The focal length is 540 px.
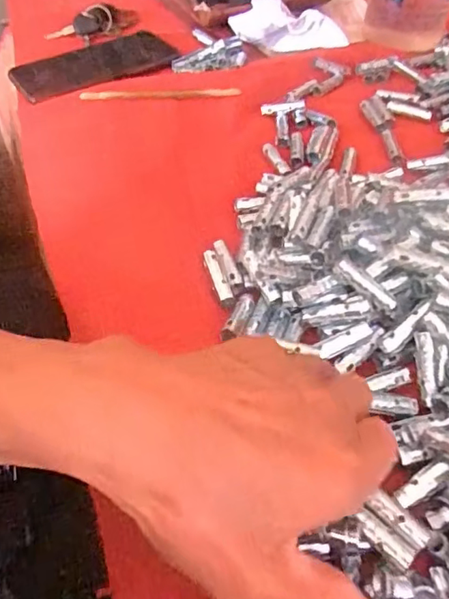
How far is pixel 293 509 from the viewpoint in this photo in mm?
208

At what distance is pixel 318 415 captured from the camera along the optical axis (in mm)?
224

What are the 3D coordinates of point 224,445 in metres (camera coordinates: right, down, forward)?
(-0.001, 0.050, 0.205)

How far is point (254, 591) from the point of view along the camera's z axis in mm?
207

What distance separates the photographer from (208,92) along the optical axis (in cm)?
47.3

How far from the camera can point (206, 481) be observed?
0.660 feet

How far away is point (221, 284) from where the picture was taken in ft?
1.092

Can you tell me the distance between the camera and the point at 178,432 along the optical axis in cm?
20.1

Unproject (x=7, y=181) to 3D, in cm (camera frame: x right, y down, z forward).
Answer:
(-35.9, -19.7, 84.3)

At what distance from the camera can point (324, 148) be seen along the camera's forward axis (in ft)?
1.414

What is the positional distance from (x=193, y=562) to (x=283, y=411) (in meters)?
0.060

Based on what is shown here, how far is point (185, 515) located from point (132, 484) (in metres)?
0.021

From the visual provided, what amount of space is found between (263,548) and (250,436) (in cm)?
3.6

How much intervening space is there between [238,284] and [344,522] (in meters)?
0.146

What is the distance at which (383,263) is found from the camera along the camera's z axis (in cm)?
32.5

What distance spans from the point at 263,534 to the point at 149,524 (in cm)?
4.0

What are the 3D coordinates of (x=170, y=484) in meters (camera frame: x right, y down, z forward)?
(-0.019, 0.062, 0.197)

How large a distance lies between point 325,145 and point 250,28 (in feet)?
0.694
